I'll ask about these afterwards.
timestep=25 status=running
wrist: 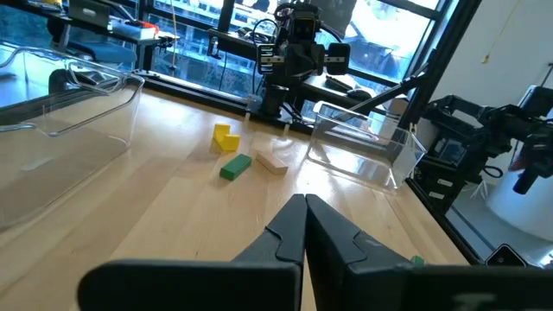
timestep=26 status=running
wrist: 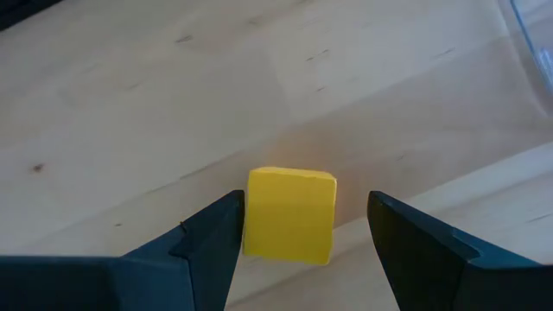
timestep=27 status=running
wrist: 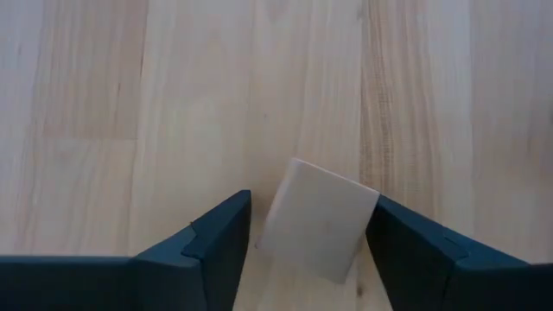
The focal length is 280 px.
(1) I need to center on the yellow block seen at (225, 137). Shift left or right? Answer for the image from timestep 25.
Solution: Left
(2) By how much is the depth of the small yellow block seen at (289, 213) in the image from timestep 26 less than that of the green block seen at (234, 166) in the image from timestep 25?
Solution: 0.37 m
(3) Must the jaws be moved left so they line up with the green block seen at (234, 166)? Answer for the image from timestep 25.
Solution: Yes
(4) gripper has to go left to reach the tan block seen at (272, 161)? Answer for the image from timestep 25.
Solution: Yes
